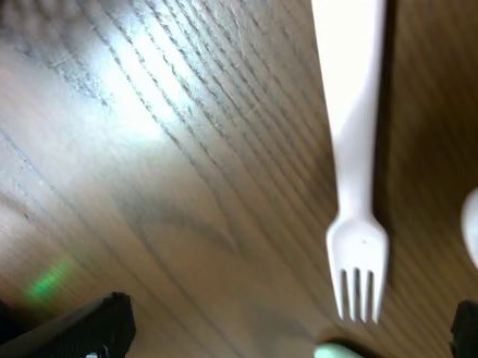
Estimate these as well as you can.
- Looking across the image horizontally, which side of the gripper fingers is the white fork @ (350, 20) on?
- right
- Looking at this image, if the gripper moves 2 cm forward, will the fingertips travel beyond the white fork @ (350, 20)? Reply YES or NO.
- NO
